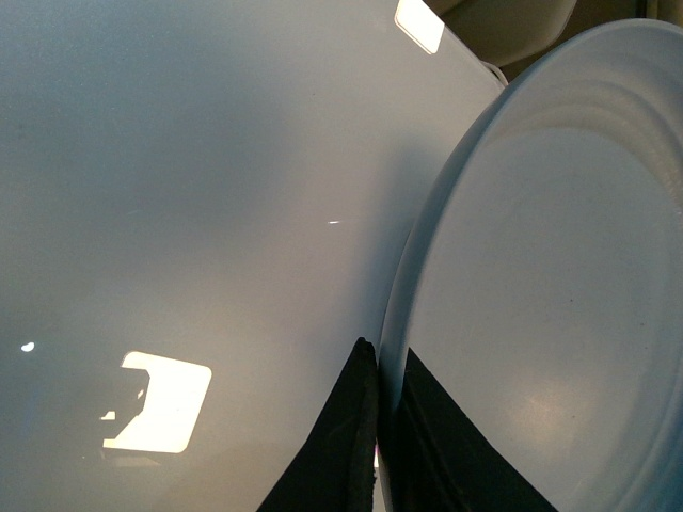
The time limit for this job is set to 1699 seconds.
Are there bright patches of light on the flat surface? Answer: Yes, there are bright patches of light on the flat surface.
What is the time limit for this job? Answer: 1699 seconds
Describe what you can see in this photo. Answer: A round, pale dish with a raised rim is tilted up on the right, with its edge between two dark gripper fingers. Behind it is a smooth, pale, shiny surface with a few bright patches of light on it. Some brownish shapes are visible in the top right corner.
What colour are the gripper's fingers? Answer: The gripper's fingers are black.
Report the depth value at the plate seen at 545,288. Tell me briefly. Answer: 0.139 metres from the camera.
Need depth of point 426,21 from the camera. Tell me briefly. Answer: Around 0.518 metres.
